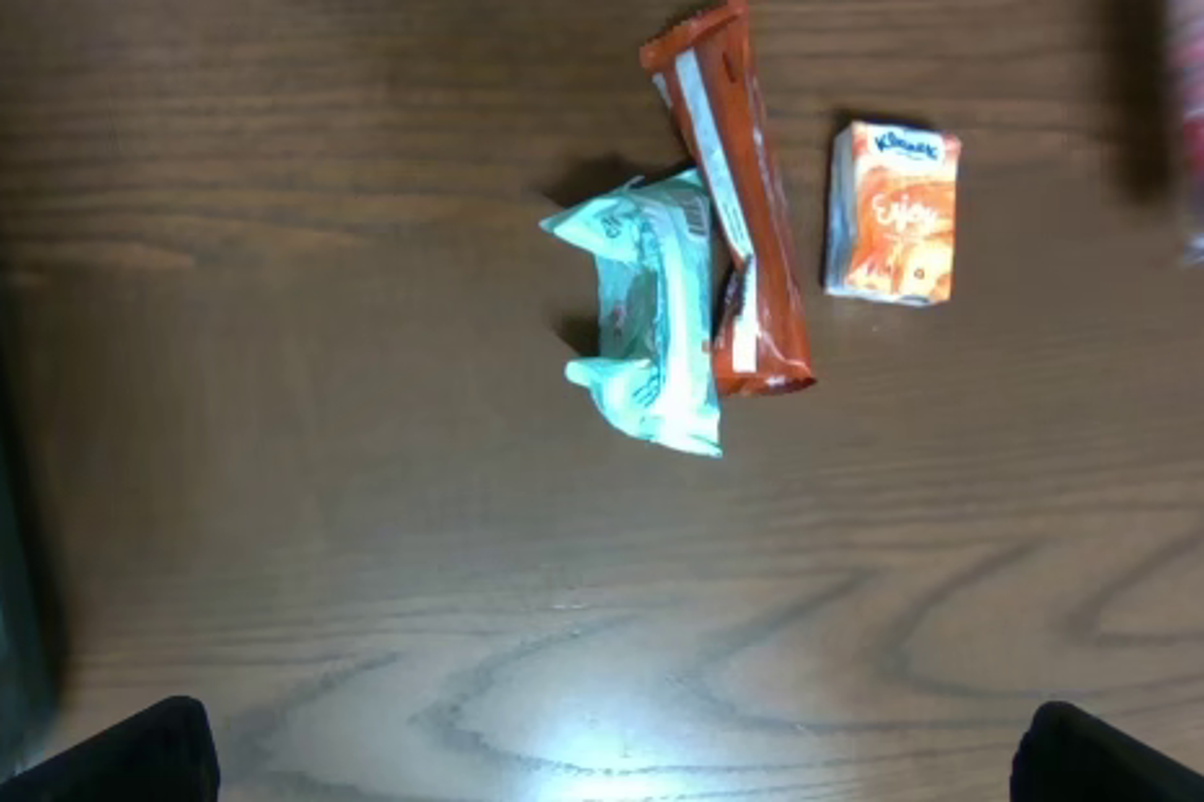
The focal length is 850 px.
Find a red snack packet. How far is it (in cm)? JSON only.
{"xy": [697, 58], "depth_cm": 36.4}
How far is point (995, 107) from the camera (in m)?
0.398
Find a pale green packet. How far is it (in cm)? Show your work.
Location: (640, 226)
Endpoints: (625, 187), (635, 435)
Apparent size = √((635 - 625)² + (435 - 187)²) = 248 px
Physical size ≈ 10.0 cm
Depth = focal length × physical size / apparent size = 850 × 10.0 / 248 = 34.3 cm
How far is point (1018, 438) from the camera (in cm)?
40.0
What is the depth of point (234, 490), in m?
0.365
